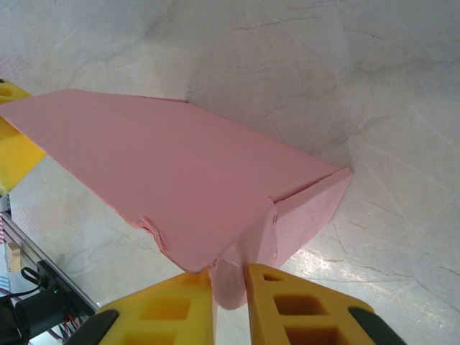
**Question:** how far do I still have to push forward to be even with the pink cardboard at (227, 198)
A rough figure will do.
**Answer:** Close to 2 centimeters.

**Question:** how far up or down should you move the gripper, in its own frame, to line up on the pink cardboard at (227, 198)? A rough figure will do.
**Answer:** Shift 2 centimeters up.

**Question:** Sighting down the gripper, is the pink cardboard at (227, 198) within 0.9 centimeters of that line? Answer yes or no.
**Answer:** No

